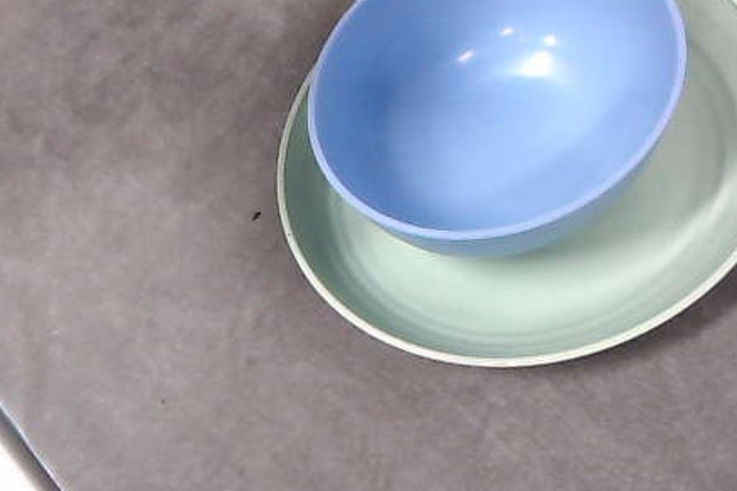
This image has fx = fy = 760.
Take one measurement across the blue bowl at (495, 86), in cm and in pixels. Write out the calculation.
Real size ≈ 13.3 cm
Opposite edges: (310, 103), (675, 103)
Apparent size = 675 − 310 = 365 px
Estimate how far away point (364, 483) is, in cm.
30.2
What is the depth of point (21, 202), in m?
0.41
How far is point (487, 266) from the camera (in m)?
0.32
